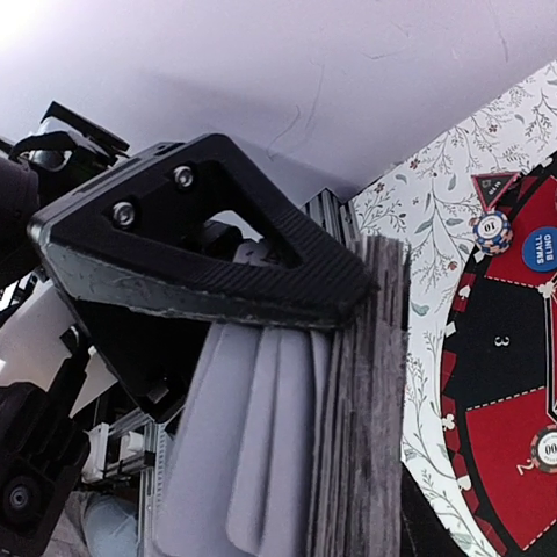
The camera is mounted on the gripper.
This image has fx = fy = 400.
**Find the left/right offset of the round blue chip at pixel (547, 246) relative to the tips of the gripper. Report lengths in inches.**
right: 7.9 inches

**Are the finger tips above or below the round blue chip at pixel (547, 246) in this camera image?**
below

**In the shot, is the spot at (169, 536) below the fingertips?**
yes

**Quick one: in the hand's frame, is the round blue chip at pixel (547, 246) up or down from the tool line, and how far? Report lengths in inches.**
down: 1.3 inches

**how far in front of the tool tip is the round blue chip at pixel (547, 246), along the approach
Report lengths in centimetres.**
25.8 centimetres

